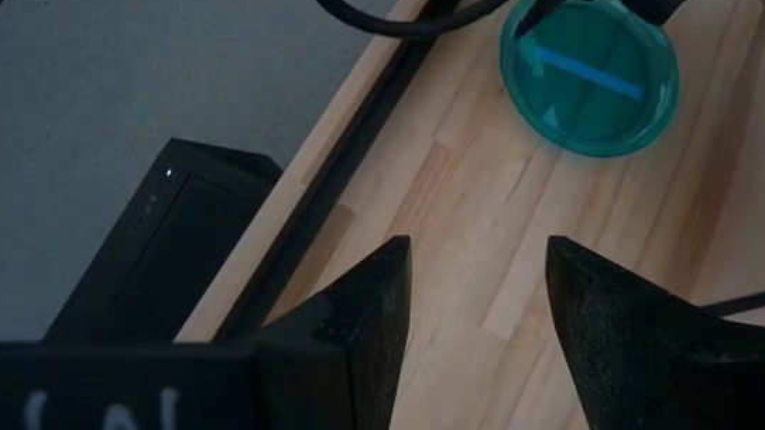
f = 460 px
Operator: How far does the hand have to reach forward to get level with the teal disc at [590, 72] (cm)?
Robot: 29.5cm
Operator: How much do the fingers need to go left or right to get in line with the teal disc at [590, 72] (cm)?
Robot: Right 11.1cm
